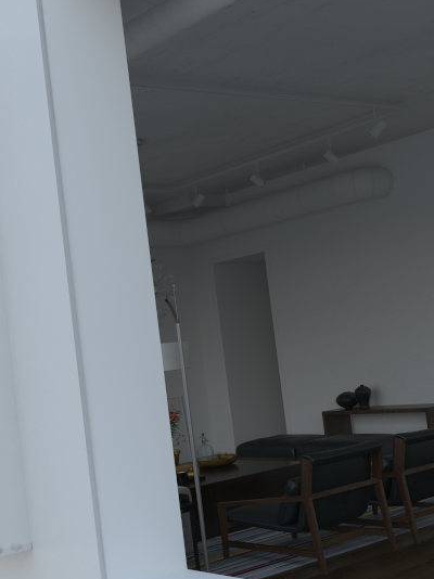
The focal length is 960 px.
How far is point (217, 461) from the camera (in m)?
8.140
